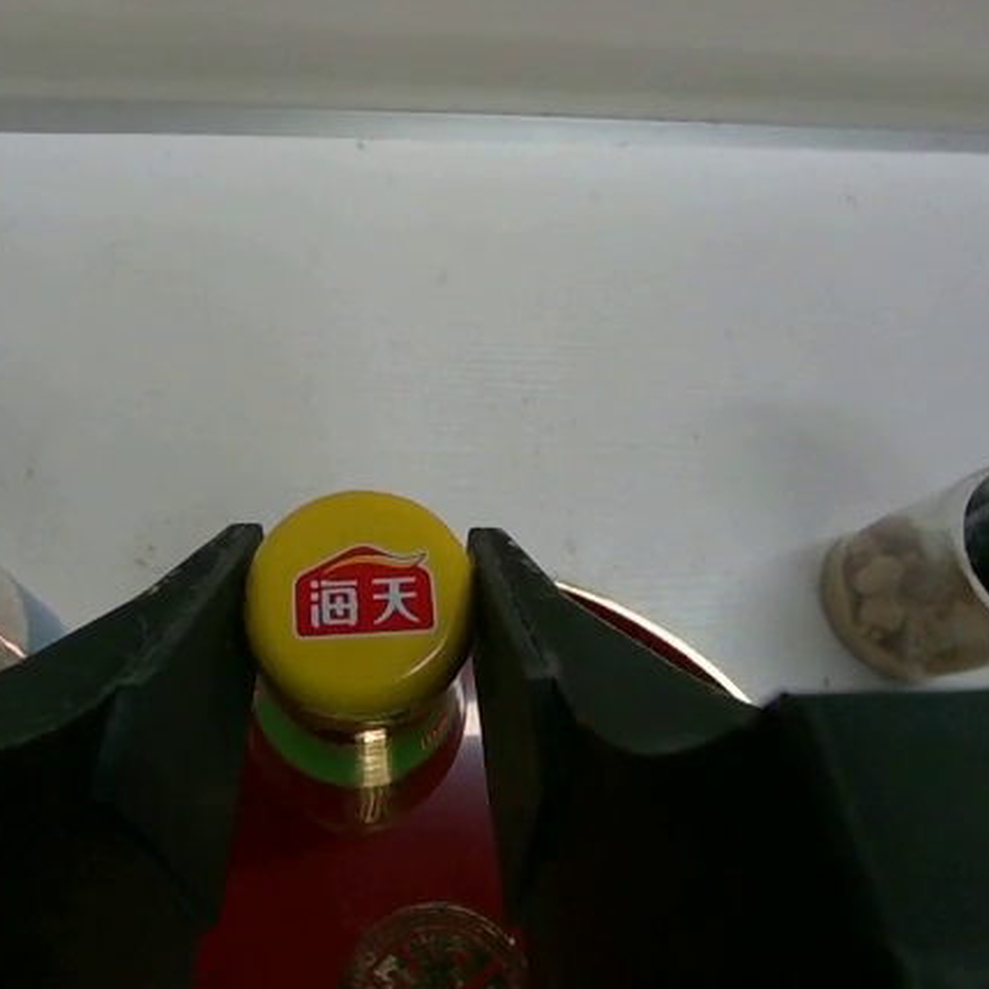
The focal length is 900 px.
Edge to edge, the yellow cap near (x=360, y=579) spans 3 cm.
